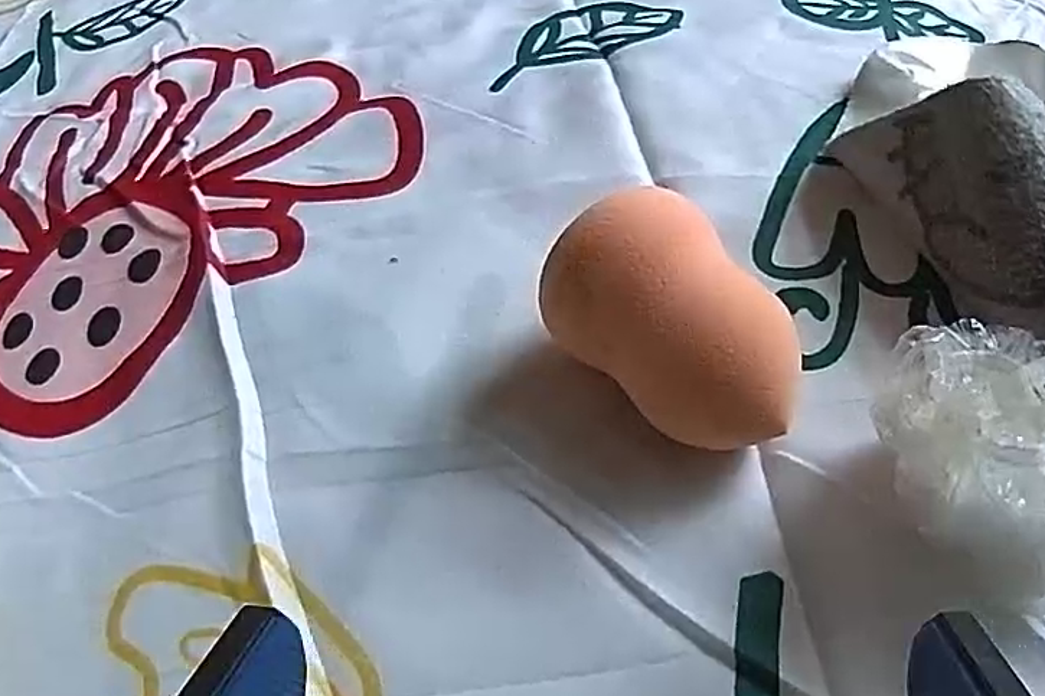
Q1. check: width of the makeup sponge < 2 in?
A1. yes

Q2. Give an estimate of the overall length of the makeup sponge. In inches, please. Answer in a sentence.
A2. The true length of the makeup sponge, not its pixel size, is 2.2 in.

